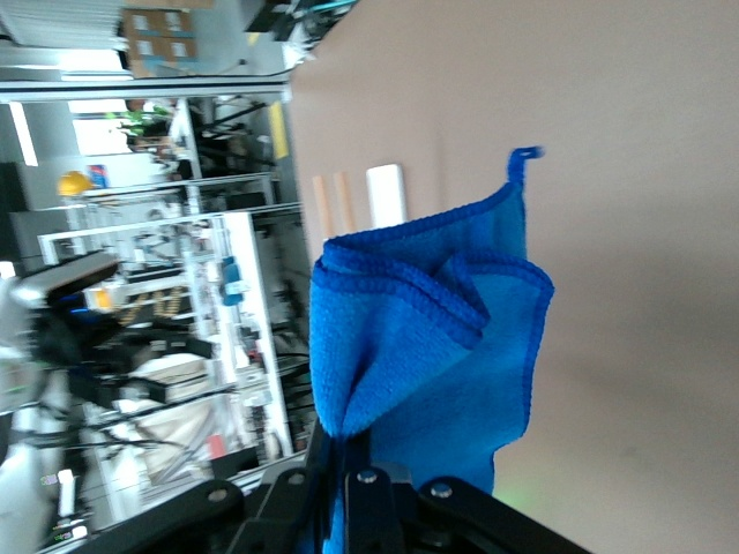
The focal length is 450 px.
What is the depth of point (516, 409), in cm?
16.2
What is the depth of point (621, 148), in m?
0.451
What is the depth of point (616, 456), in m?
0.537
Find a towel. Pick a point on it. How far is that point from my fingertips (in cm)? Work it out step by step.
Where the fingertips would meet: at (342, 441), depth ≈ 16.4 cm
Towel: at (428, 347), depth ≈ 13.4 cm
Ahead = object depth − fingertip depth = 13.4 − 16.4 = -3.0 cm
Right of the fingertips ≈ 2.8 cm
Down from the fingertips ≈ -3.9 cm
Total distance = √(ahead² + right² + down²) = √((-3.0)² + 2.8² + (-3.9)²) = 5.7 cm
